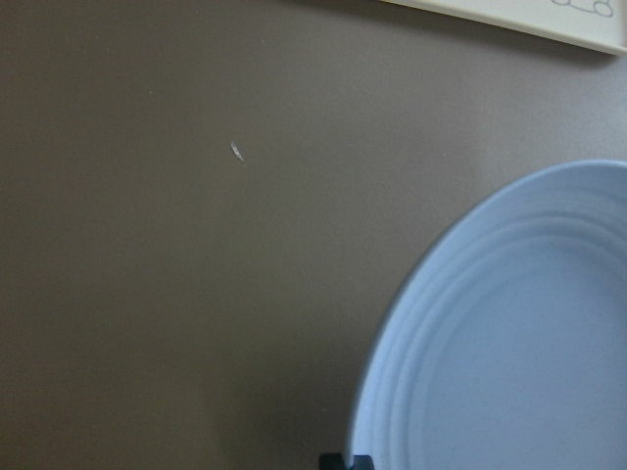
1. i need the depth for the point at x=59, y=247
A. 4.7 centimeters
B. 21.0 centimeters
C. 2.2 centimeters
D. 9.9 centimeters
B
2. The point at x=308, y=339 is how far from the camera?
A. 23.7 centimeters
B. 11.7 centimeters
A
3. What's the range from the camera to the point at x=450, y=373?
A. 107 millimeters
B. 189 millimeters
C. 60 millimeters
B
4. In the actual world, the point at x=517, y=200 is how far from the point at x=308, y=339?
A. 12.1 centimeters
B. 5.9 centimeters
A
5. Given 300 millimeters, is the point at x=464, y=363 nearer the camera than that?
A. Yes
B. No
A
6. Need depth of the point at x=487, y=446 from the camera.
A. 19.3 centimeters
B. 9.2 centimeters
A
